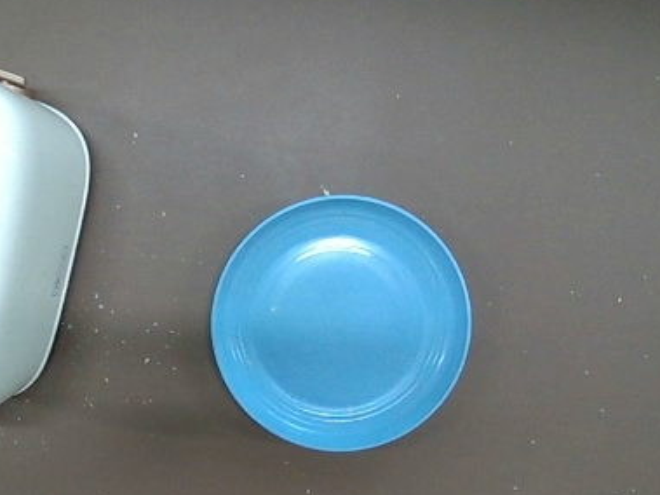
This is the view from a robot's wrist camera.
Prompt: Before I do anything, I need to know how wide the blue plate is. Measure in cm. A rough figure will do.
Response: around 20 centimeters

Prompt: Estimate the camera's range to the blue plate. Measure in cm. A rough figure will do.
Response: around 53 centimeters

